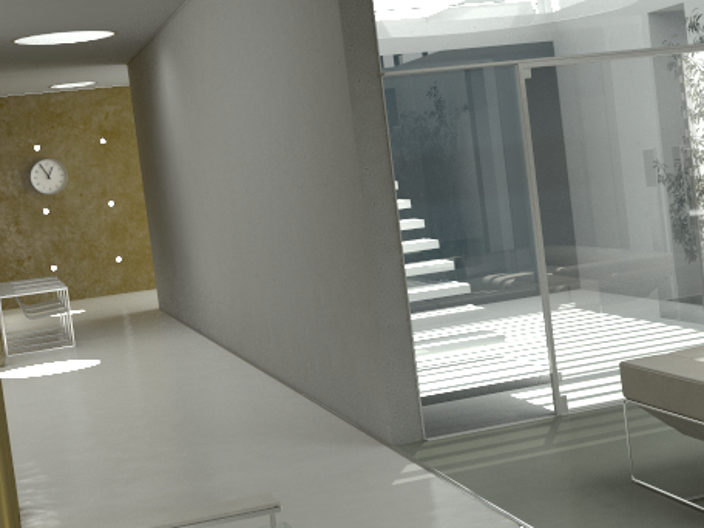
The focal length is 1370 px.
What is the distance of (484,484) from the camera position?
6.69 meters

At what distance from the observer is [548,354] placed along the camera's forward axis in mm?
8046

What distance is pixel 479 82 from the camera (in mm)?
7912

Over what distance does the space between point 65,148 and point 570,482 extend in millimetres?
16843

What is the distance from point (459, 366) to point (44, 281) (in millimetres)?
9752

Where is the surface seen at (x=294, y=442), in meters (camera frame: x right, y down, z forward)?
(-0.34, 1.08, 8.38)

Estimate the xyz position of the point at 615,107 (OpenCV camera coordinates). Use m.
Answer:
(1.58, -0.94, 8.09)

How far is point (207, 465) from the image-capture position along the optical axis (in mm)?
8048

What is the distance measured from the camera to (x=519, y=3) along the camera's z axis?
26.1 feet

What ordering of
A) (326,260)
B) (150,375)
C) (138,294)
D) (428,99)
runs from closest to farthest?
(428,99)
(326,260)
(150,375)
(138,294)

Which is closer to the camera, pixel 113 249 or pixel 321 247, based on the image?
pixel 321 247

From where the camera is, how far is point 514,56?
7960 mm

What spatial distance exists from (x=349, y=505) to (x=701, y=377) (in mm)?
1920

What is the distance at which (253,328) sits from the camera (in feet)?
38.8

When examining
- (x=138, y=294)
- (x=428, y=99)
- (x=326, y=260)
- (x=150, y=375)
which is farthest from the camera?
(x=138, y=294)

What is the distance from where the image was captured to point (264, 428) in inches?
353

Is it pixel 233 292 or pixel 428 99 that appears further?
pixel 233 292

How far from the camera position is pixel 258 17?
9.88 metres

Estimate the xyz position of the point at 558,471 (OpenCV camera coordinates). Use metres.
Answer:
(1.02, 1.03, 6.72)

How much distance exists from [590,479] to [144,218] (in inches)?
657

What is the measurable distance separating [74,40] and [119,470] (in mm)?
8092

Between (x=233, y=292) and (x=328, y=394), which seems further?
(x=233, y=292)

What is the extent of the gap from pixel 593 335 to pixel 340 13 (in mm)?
2411
